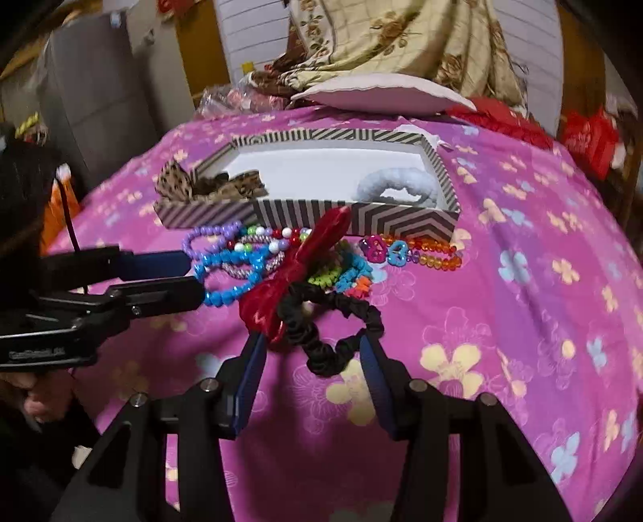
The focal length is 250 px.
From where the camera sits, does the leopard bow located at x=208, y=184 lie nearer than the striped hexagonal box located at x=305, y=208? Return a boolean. false
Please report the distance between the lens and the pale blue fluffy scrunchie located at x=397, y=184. ~18.3 centimetres
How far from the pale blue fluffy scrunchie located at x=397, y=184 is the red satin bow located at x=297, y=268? ~10.8 centimetres
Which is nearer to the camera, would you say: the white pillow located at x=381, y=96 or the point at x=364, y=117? the white pillow located at x=381, y=96
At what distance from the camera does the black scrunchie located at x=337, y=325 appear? ~16.2 centimetres
